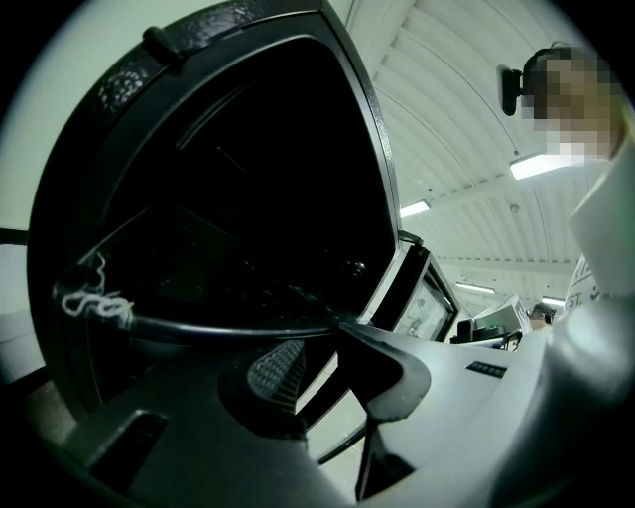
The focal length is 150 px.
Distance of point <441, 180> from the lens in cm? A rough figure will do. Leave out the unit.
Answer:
163
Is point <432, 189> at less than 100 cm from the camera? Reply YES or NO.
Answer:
NO
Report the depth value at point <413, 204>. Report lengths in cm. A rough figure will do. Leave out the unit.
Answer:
198
